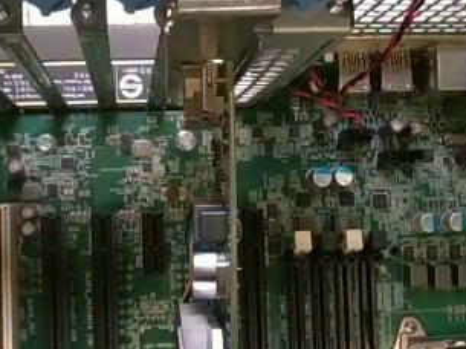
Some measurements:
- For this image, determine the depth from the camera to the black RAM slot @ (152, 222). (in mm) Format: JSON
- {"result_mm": 248}
